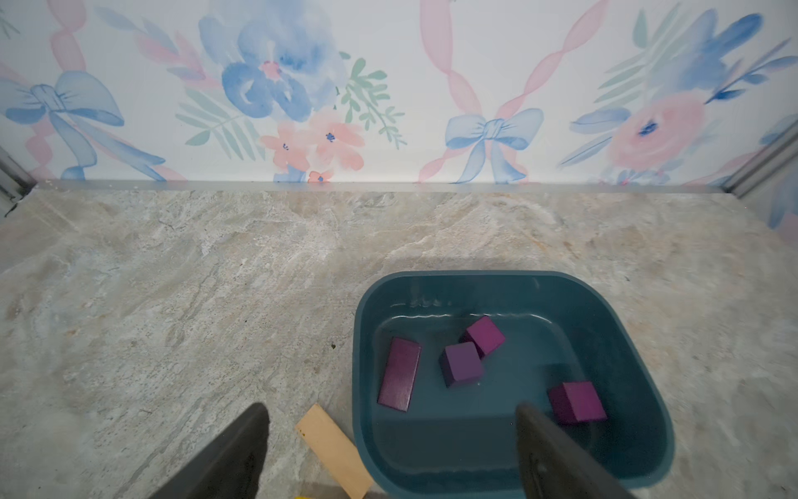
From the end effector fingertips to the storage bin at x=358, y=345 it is 5.2 inches.
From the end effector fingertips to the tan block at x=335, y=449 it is 6.7 inches.
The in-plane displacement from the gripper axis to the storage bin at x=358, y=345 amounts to 1.1 inches left and 2.9 inches down.
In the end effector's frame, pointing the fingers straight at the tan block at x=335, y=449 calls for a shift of 1.9 inches left and 5.7 inches down.
